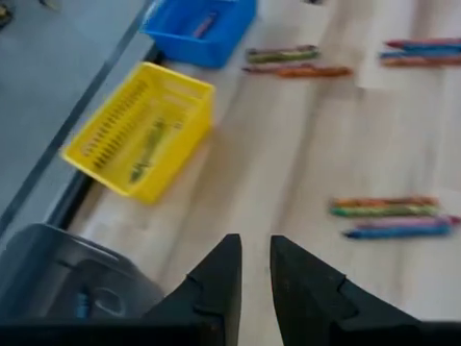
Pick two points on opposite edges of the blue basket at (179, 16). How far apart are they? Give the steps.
Actual span ~ 13.0 cm
Opposite edges: (147, 33), (244, 33)
Apparent span = 244 - 147 = 97 px
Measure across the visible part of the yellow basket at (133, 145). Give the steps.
Actual span ~ 11.7 cm
Opposite edges: (108, 100), (186, 158)
Apparent span = sqrt((186 - 108)**2 + (158 - 100)**2) = 97 px
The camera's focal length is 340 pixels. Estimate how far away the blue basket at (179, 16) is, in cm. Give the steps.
Depth = focal length * actual span / apparent span = 340 * 13.0 / 97 = 45.6 cm
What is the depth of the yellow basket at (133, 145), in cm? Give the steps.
Depth = focal length * actual span / apparent span = 340 * 11.7 / 97 = 41.0 cm
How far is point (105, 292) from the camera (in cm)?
34.6
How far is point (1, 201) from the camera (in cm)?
156.0
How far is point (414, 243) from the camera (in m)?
0.30
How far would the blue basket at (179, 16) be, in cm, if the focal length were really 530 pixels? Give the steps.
Depth = focal length * actual span / apparent span = 530 * 13.0 / 97 = 71.0 cm
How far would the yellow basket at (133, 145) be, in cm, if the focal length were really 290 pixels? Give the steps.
Depth = focal length * actual span / apparent span = 290 * 11.7 / 97 = 35.0 cm
